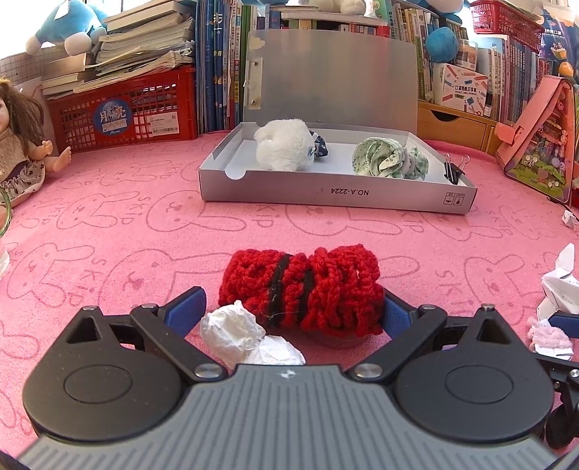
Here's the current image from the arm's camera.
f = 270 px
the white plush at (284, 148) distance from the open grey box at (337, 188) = 9 cm
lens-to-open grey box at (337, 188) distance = 25 cm
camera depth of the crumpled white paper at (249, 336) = 11 cm
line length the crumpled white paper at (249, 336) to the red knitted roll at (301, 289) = 3 cm
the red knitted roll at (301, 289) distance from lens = 12 cm
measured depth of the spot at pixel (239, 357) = 11 cm
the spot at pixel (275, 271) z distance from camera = 12 cm
